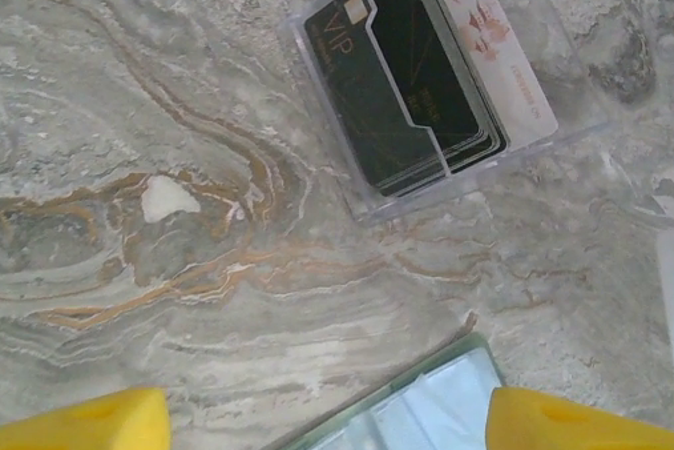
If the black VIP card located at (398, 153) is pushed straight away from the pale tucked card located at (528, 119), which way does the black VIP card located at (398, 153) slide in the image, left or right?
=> left
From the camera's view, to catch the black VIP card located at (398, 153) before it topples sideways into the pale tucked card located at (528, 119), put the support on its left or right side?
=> right
